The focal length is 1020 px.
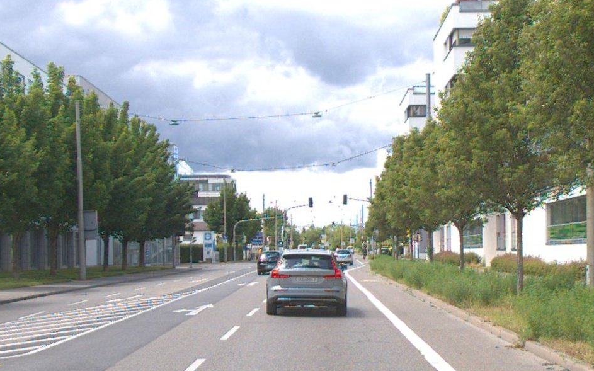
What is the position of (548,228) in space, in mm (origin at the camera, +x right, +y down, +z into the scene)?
(13634, 2187, 54587)

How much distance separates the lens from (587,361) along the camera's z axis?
12.5 metres

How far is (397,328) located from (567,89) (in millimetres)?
5912

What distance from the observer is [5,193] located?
47444mm

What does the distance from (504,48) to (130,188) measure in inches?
1794

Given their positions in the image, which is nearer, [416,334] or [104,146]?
[416,334]

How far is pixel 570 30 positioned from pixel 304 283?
9558 mm

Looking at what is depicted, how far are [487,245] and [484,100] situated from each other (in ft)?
164

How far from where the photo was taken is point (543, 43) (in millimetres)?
15276

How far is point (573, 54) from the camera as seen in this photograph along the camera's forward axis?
14212 mm

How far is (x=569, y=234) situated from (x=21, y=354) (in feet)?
128

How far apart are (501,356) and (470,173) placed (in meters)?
12.3

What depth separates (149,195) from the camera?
251 ft

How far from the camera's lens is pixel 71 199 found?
198 feet

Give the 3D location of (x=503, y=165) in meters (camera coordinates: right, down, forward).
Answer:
(5.05, -0.45, 24.76)

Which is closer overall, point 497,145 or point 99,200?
point 497,145

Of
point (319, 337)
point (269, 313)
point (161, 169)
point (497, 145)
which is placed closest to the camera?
point (319, 337)

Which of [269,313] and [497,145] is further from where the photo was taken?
[497,145]

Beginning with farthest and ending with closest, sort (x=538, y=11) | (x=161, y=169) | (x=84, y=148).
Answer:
(x=161, y=169) → (x=84, y=148) → (x=538, y=11)

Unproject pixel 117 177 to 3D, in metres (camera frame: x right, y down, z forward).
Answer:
(-11.48, -0.47, 65.78)

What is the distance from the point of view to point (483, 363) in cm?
1328

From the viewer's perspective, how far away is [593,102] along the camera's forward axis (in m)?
13.9

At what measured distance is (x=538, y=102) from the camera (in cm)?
1541
